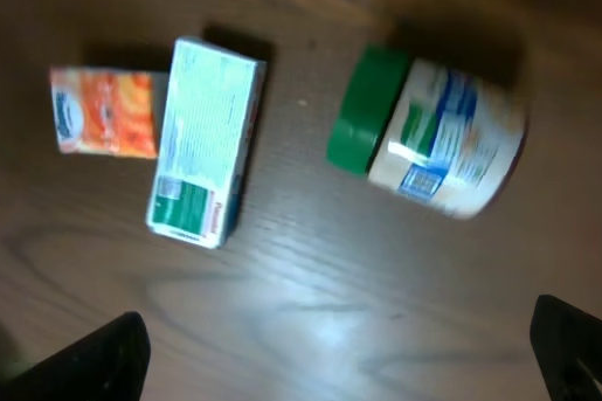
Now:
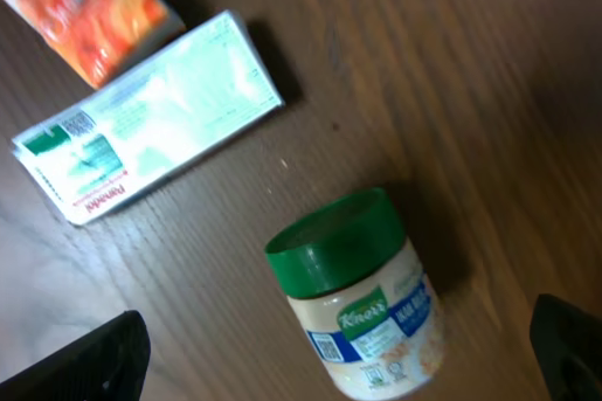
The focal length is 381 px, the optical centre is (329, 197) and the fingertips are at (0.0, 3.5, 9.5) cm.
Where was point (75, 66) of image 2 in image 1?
[137, 153]
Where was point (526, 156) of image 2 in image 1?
out of view
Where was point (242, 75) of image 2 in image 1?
[219, 68]
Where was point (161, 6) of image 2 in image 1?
[144, 74]
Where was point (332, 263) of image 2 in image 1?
[364, 117]
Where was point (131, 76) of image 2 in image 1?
[166, 132]
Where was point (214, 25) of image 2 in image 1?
[178, 55]
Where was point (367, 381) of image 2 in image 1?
[470, 183]
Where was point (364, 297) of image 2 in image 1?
[407, 117]
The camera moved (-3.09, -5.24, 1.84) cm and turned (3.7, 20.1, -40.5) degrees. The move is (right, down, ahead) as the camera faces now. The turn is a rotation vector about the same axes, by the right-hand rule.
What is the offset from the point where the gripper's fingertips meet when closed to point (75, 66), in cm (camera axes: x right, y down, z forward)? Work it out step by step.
Match in image 1: (137, 153)
Lens distortion: small
Corrected for the turn = (137, 153) rotated by (-3.7, -20.1, 40.5) degrees = (38, -25)
Disparity in y = -25 − 66 = -91 px
Pixels from centre = -25 − 197 = -222 px
Depth = (focal length × move down − pixels from centre × move ahead) / disparity = (381 × (-5.24) − (-222) × 1.84) / (-91) = (-1996.44 − (-408.48)) / (-91) = -1587.96 / (-91) = 17.5 cm
Right of the camera ≈ -11.8 cm
Down from the camera ≈ -6.1 cm
Offset = (right, down, depth) − fingertips = (-11.8, -6.1, 17.5) − (0.0, 3.5, 9.5) = (-11.8, -9.6, 8.0) cm
Between the fingers? no
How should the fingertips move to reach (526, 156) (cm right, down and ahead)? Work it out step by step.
Match in image 1: out of view, so can't triangulate
Estimated depth ≈ 22.4 cm
Right of the camera = (x − centre x) × depth / focal length = (526 − 329) × 22.4 / 381 = 11.6 cm
Down from the camera = (y − centre y) × depth / focal length = (156 − 197) × 22.4 / 381 = -2.4 cm
Offset = (right, down, depth) − fingertips = (11.6, -2.4, 22.4) − (0.0, 3.5, 9.5) = (11.6, -5.9, 12.9) cm
Between the fingers? no
